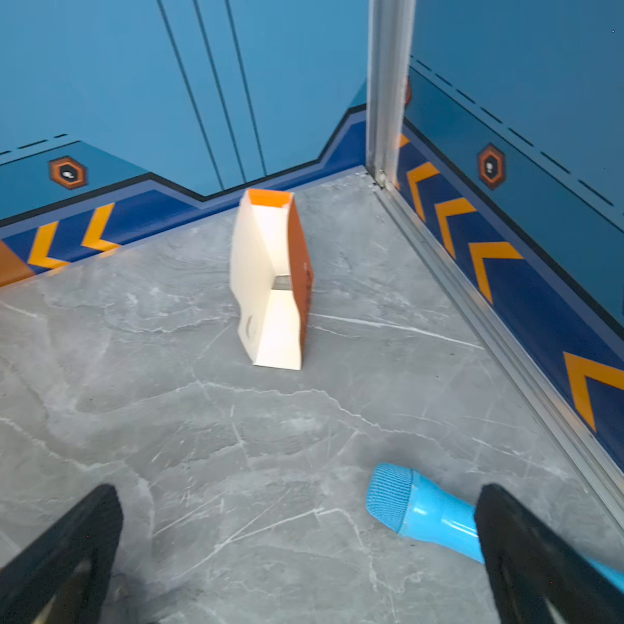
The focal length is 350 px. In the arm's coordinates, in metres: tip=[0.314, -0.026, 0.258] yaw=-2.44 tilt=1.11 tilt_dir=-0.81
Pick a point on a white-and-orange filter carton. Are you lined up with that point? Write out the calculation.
White-and-orange filter carton: at (272, 282)
Spot straight below the gripper: (339, 554)
Offset right in the image: about -0.067 m
Offset up in the image: about 0.278 m
Image right, in the arm's axes = (cos(yaw), sin(yaw)) = (cos(-2.44), sin(-2.44)) = (-0.764, -0.645)
Image up, in the arm's axes = (-sin(yaw), cos(yaw)) = (0.645, -0.764)
Move = offset right * image right + offset up * image up = -0.067 * (-0.764, -0.645) + 0.278 * (0.645, -0.764) = (0.230, -0.169) m
Target = tip + move = (0.314, -0.026) + (0.230, -0.169) = (0.544, -0.195) m
Distance to move = sqrt(0.230^2 + (-0.169)^2) = 0.285 m
Lined up (within 0.02 m)? 0.285 >= 0.02, so no
